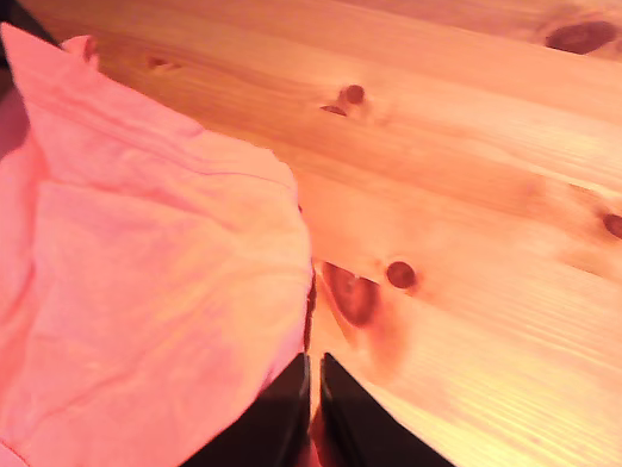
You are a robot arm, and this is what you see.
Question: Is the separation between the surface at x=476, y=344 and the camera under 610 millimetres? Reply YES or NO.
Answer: YES.

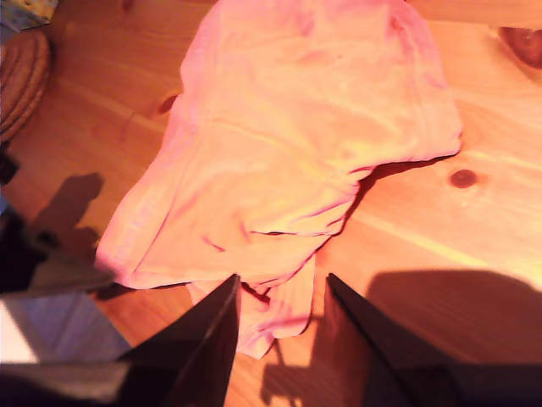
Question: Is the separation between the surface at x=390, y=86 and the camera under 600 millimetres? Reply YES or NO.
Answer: YES.

